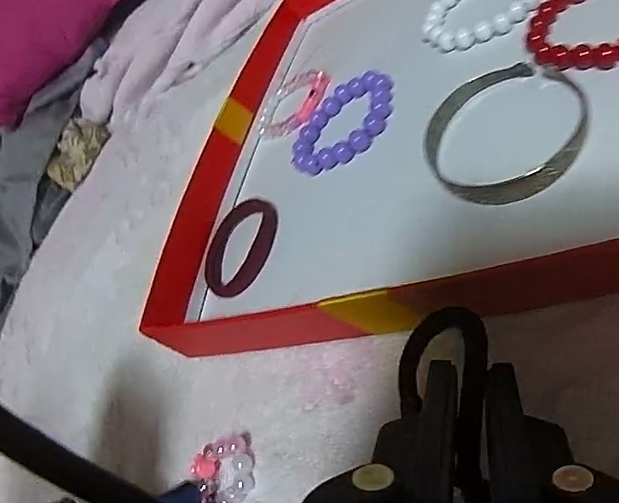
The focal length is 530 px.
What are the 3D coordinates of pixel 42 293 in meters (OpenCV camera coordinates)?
(-0.323, 0.049, 0.565)

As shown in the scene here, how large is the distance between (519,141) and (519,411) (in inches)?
4.28

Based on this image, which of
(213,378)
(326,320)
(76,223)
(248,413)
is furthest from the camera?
(76,223)

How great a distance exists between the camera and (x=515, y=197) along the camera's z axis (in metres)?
0.160

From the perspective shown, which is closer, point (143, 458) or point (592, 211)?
point (592, 211)

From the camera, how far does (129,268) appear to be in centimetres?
38.1

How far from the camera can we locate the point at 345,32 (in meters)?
0.311

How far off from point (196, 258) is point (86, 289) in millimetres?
217

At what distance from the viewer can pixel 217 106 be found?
0.421 metres

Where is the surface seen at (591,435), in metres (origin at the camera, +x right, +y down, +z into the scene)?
(0.068, 0.048, 0.113)

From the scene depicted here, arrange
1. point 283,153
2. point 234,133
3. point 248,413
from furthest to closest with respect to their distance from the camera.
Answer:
point 234,133 > point 283,153 > point 248,413

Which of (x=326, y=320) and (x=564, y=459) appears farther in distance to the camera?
(x=326, y=320)

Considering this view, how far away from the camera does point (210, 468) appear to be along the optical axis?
0.689 ft

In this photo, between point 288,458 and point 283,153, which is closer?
point 288,458

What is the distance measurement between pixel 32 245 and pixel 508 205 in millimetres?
777

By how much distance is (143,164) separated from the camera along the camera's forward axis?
18.68 inches

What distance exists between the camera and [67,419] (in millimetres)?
349

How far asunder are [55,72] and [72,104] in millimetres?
115

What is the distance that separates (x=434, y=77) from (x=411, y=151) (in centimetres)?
4.4

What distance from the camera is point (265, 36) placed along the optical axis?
1.127 ft

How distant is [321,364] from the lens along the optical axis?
0.192 metres

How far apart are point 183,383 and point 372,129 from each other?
0.503ft

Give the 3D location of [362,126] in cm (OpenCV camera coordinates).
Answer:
(2.3, -5.8, 23.8)
